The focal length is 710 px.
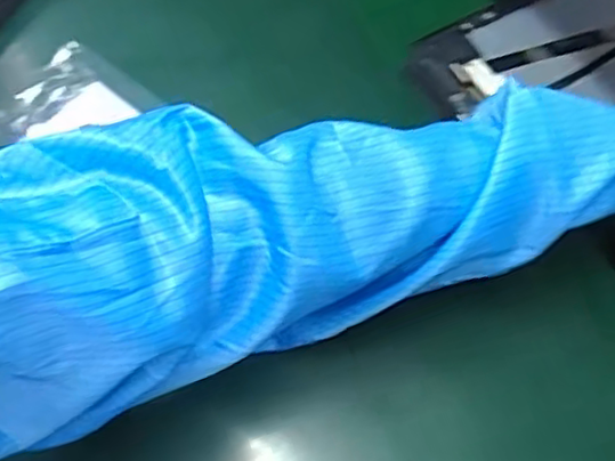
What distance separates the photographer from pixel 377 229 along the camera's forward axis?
0.352m

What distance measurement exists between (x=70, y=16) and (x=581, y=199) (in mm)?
429

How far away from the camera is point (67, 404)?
30.6cm

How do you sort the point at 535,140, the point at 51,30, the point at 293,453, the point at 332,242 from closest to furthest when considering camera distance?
the point at 332,242, the point at 535,140, the point at 293,453, the point at 51,30

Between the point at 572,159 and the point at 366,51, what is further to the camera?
the point at 366,51

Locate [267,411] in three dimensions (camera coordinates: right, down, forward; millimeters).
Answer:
(-25, 117, 444)

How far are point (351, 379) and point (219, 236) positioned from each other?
0.554 feet

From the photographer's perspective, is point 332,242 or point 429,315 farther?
point 429,315

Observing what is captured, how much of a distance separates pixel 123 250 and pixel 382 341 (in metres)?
0.217

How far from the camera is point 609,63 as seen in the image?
0.549 metres

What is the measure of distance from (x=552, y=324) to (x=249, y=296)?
8.82 inches

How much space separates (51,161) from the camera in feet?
1.012

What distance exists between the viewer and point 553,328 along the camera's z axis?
0.460 m

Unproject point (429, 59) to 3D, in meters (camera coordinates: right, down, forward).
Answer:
(0.090, -0.122, 0.545)

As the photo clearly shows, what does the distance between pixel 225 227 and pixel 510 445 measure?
23.7 cm

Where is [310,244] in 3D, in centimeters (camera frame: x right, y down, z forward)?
(0.2, 0.8, 32.8)

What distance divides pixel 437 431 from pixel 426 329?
0.066 m

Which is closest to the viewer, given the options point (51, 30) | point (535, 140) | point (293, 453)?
point (535, 140)

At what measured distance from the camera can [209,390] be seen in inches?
17.66

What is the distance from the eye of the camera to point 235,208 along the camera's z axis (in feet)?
1.079

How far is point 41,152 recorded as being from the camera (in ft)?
1.008

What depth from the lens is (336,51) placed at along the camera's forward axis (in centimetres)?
60.6

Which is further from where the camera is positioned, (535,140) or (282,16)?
(282,16)
